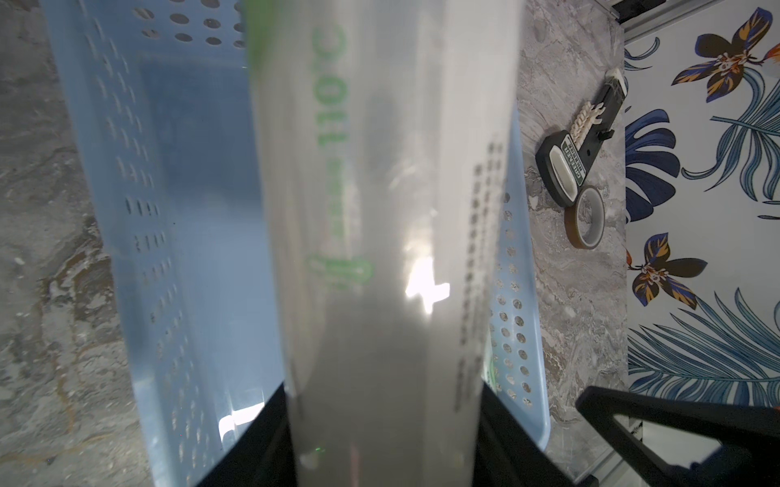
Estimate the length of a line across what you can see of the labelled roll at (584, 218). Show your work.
Real size ~ 8.6 cm
Edges: (584, 186), (584, 248)
Size in pixels = 248 - 186 = 62 px
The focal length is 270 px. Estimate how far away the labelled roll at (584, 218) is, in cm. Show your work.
Depth = focal length * real size / size in pixels = 270 * 8.6 / 62 = 37.5 cm
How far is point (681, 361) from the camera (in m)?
0.509
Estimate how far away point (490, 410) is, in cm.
7.0
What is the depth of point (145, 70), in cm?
16.2
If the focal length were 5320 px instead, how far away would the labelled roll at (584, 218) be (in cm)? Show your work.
Depth = focal length * real size / size in pixels = 5320 * 8.6 / 62 = 737.9 cm
